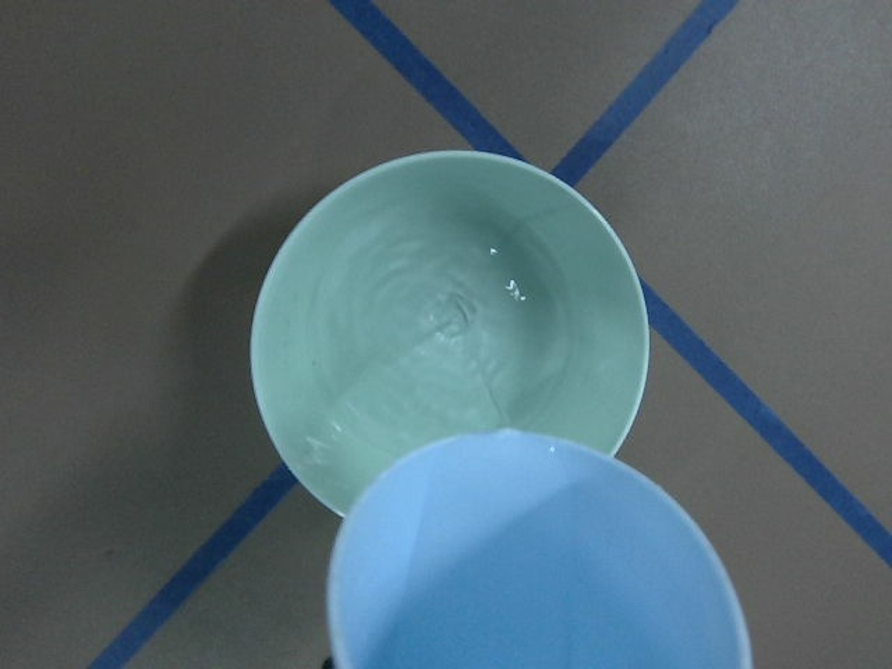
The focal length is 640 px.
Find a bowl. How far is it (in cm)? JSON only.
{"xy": [453, 296], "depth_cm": 22.9}
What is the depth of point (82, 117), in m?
0.210
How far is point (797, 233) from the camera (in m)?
0.243
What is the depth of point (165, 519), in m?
0.238
